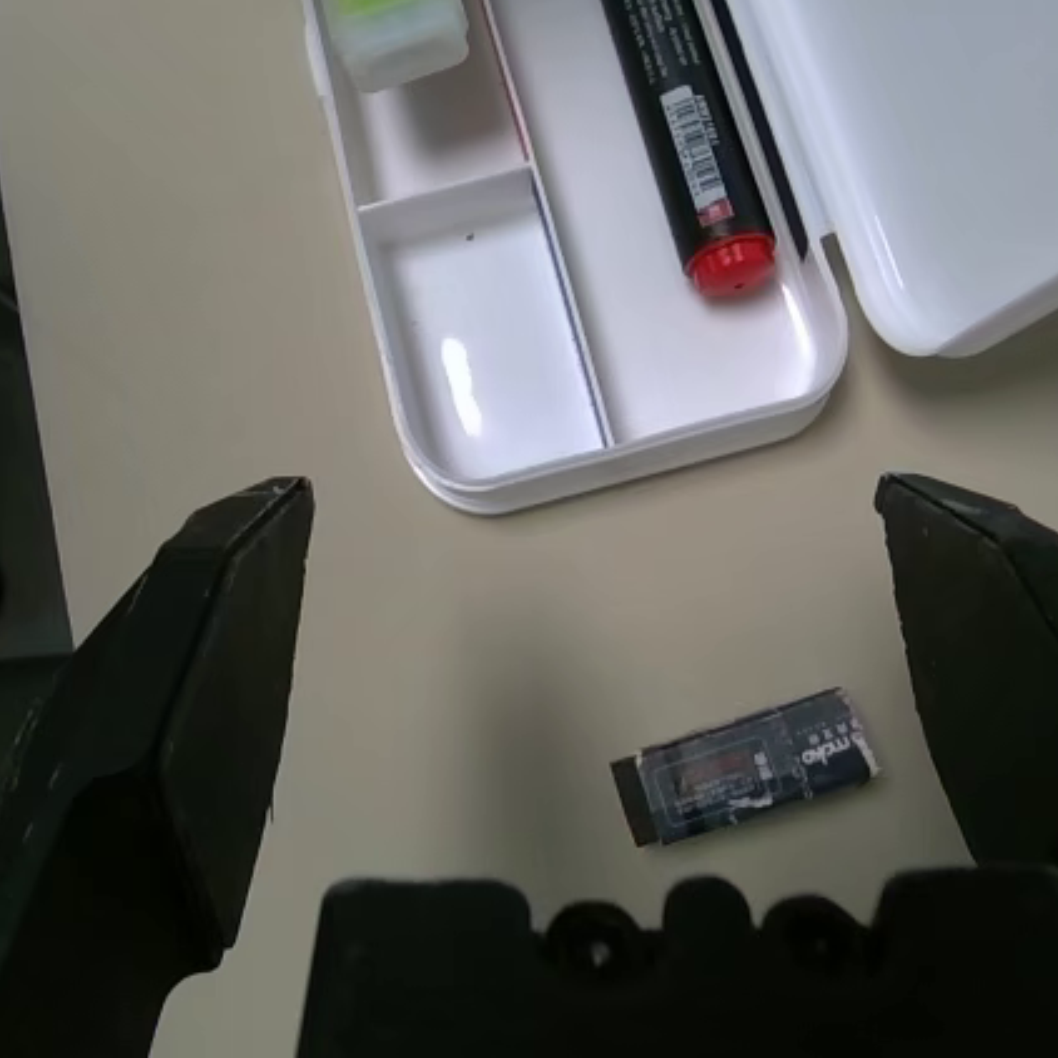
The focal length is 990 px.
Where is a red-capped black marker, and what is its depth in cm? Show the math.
Pixel: (720, 224)
Endpoints: (629, 82), (710, 57)
Apparent span = sqrt((710 - 629)^2 + (82 - 57)^2) = 85 px
True span ≈ 1.7 cm
Distance = focal length * true span / apparent span = 990 * 1.7 / 85 = 19.8 cm
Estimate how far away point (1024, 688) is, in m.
0.09
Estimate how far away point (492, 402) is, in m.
0.20
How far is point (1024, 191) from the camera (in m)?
0.16
